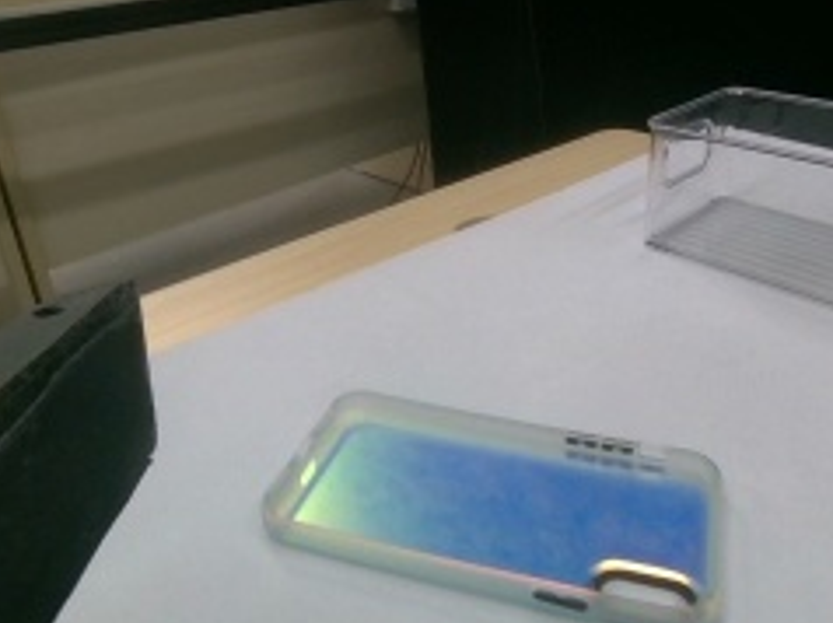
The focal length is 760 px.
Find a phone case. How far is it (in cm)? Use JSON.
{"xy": [502, 509], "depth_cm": 25.9}
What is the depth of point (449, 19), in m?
1.39
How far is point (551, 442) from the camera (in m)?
0.29
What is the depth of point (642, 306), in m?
0.38
